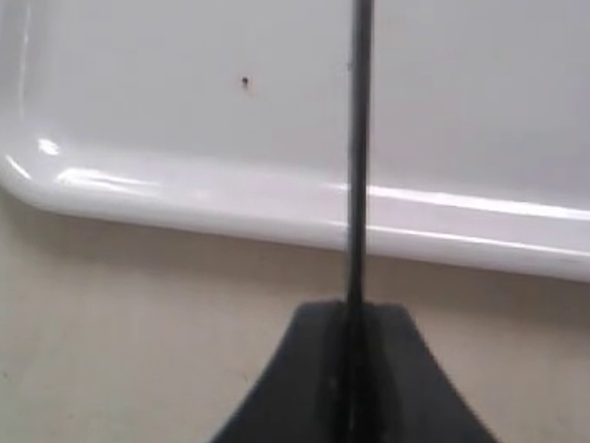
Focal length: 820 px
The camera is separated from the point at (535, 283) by 20.2 centimeters.
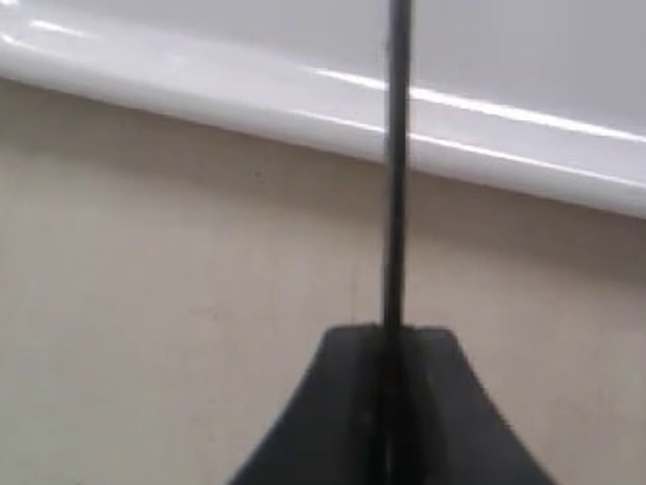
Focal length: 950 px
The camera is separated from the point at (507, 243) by 19.6 centimeters.
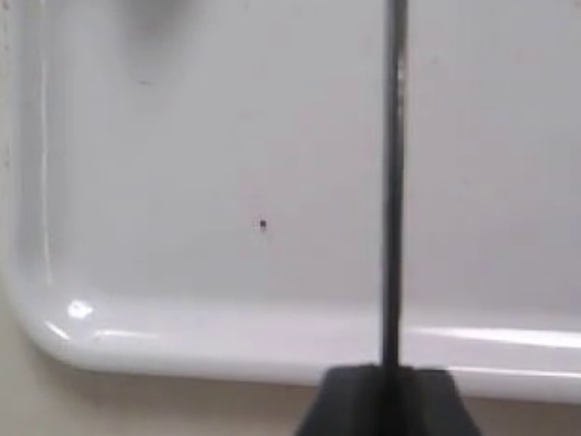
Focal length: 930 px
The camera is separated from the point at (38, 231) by 27.4 centimeters.
